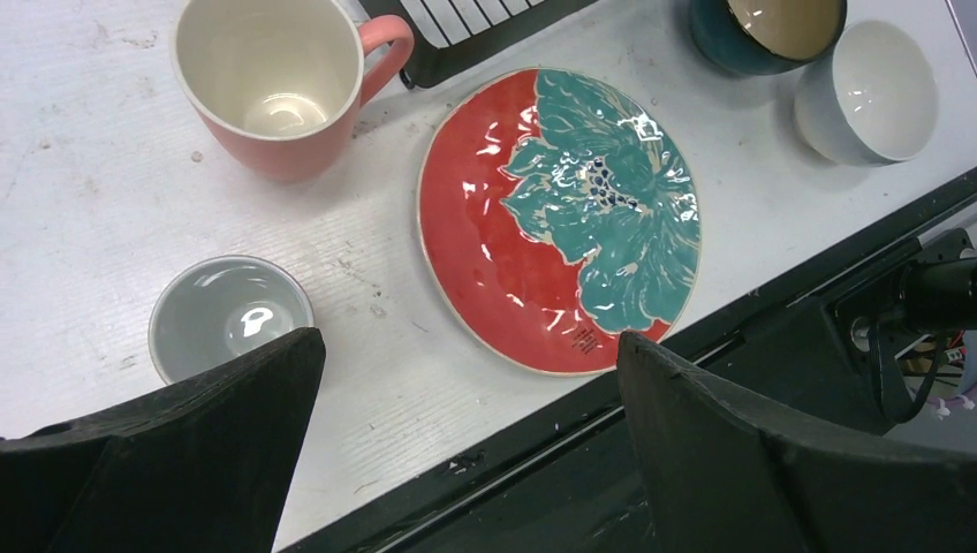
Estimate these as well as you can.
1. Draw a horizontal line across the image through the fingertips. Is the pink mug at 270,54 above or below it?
In the image, the pink mug at 270,54 is above the fingertips.
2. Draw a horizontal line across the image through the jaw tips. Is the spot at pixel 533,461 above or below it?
In the image, the spot at pixel 533,461 is below the jaw tips.
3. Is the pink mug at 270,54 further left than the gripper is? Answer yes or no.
Yes.
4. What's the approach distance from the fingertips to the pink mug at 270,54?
It's 18.5 centimeters.
